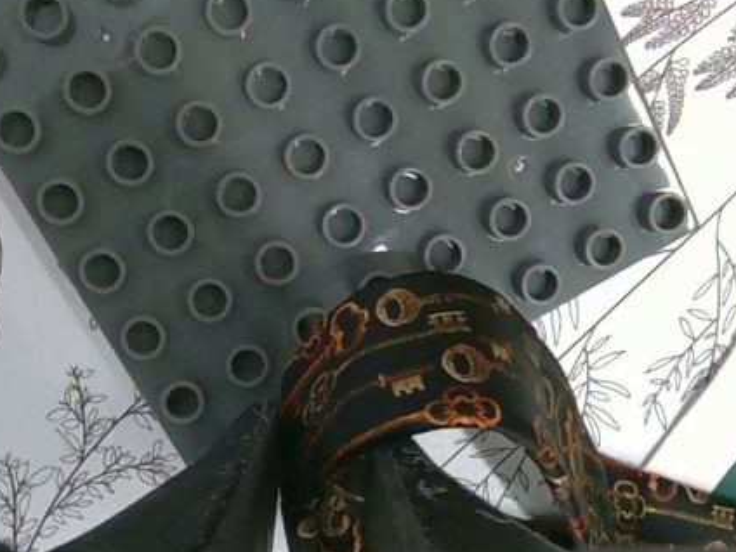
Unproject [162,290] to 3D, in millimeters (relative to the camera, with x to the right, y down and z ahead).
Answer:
(-44, 3, 156)

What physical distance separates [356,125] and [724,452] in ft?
0.408

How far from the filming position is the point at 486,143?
0.162 meters

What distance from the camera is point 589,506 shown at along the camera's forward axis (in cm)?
15.0

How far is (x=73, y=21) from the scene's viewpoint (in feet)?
0.484

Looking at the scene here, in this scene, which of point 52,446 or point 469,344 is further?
point 52,446

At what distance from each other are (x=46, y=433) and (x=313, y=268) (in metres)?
0.072

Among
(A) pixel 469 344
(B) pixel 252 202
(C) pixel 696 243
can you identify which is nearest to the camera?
(A) pixel 469 344

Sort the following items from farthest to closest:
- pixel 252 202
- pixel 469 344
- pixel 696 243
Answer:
pixel 696 243
pixel 252 202
pixel 469 344

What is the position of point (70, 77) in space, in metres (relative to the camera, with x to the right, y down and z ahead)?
(-0.059, -0.039, 0.146)

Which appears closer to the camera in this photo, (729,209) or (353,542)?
(353,542)

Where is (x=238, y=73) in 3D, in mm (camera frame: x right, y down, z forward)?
(-27, -41, 154)

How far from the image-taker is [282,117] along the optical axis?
0.156 m

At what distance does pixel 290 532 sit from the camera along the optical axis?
0.138 m

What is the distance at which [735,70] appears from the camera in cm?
18.1

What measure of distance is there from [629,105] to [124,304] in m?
0.117

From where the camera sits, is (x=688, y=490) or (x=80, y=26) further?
(x=688, y=490)

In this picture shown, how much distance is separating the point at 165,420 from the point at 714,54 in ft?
0.492

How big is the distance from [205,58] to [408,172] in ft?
0.156

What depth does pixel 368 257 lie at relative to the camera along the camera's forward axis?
162 millimetres

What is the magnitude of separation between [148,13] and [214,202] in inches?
1.54

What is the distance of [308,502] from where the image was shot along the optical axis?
131 mm

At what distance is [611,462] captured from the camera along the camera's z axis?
0.185 metres
